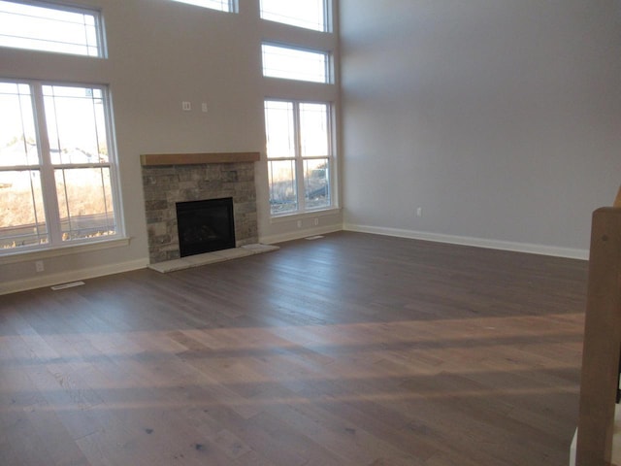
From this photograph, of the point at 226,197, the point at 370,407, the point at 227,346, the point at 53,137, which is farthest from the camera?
the point at 226,197

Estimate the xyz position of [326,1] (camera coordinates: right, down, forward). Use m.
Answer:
(0.25, -3.68, 7.20)

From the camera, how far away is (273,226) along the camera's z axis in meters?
6.89

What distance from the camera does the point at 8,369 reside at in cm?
289

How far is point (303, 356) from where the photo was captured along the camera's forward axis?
2914 millimetres

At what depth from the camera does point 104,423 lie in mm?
2234

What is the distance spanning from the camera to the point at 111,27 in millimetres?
5031

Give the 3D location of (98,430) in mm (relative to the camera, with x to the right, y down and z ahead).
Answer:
(-1021, 951, 2178)

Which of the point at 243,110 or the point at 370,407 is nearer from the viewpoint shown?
the point at 370,407

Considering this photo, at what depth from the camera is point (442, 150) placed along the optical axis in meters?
6.31

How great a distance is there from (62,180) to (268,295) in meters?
2.69

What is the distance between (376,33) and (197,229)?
3.96 m

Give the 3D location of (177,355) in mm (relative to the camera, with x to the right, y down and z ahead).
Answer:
(-885, 814, 3000)

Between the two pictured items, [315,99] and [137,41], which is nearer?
[137,41]

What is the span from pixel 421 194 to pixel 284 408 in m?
4.90

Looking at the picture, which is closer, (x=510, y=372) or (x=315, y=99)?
(x=510, y=372)

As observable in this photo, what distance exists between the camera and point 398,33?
6.54 m

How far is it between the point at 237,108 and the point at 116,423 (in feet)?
15.8

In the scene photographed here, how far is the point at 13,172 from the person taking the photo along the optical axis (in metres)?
4.62

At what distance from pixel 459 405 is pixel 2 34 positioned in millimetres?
5206

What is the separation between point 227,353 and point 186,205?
328 cm

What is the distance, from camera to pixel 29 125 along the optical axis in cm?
471

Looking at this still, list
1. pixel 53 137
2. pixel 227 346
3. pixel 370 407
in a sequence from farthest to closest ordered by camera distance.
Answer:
pixel 53 137, pixel 227 346, pixel 370 407
